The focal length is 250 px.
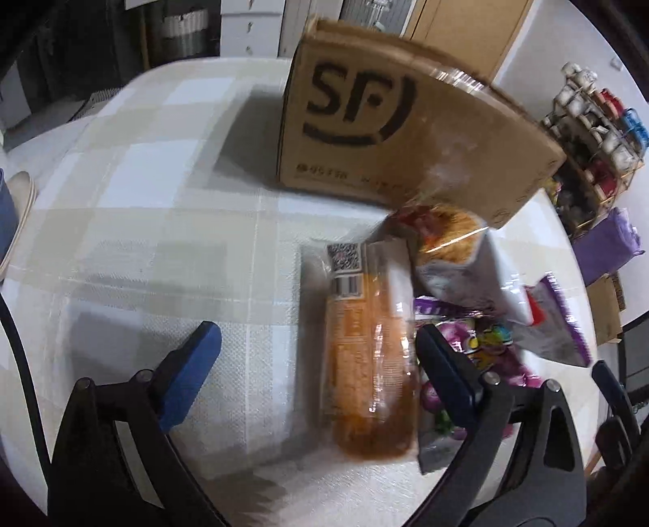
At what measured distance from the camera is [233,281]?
13.7cm

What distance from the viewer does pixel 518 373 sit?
0.091 metres

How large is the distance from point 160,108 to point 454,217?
307 mm

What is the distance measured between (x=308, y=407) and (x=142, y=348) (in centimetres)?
9.7

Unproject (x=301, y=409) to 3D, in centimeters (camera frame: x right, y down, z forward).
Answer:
(-0.9, 8.0, 11.1)

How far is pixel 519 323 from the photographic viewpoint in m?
0.103

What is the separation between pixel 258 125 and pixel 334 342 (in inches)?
7.98

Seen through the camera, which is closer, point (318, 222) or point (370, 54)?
point (370, 54)

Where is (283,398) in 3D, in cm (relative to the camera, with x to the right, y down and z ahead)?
(-1.8, 7.4, 11.3)

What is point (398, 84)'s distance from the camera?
100 mm

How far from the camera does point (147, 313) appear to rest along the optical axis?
11.7 cm

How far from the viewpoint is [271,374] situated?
11.8cm

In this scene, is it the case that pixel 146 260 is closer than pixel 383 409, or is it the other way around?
pixel 383 409

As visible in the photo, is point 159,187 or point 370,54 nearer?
point 370,54

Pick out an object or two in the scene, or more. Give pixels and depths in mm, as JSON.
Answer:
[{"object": "orange packet", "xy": [365, 365], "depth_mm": 95}, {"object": "white bag", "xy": [458, 260], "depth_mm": 113}, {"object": "purple bag", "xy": [487, 349], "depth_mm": 110}]

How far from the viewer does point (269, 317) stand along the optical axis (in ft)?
0.434

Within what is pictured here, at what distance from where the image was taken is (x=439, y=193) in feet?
0.536
